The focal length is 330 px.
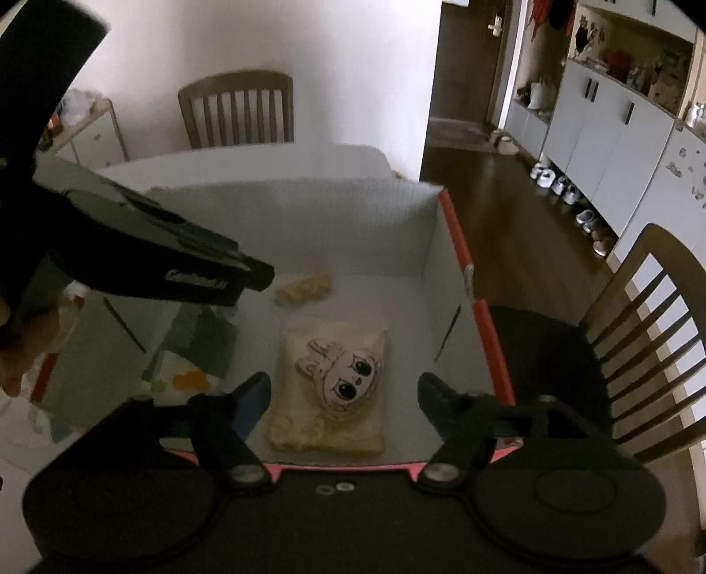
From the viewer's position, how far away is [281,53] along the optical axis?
0.91 meters

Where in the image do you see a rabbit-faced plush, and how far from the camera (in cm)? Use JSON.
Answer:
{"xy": [342, 375], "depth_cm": 20.1}

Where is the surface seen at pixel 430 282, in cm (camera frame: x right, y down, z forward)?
(7.6, -1.6, 29.1)

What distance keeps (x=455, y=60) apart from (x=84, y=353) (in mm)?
3062

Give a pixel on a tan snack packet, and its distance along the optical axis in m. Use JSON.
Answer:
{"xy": [305, 287], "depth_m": 0.303}

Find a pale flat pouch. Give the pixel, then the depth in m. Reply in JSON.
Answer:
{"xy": [331, 424], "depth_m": 0.209}

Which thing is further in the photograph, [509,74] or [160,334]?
[509,74]

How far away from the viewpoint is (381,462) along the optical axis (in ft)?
0.71

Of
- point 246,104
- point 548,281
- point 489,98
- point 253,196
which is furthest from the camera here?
point 489,98

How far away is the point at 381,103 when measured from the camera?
1088mm

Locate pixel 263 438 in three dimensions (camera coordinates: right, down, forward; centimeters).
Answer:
(-6.2, 10.2, 22.3)

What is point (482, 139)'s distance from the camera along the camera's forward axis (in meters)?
2.38

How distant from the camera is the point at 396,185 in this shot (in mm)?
254

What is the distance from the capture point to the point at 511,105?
2213 mm

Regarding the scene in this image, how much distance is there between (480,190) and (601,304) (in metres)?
1.48

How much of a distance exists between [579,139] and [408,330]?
2169mm

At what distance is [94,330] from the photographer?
194 millimetres

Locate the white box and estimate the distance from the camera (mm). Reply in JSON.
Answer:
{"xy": [318, 212], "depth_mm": 276}

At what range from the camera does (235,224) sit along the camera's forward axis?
28.3 centimetres

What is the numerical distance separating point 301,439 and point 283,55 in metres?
1.21

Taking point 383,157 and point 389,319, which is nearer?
point 389,319
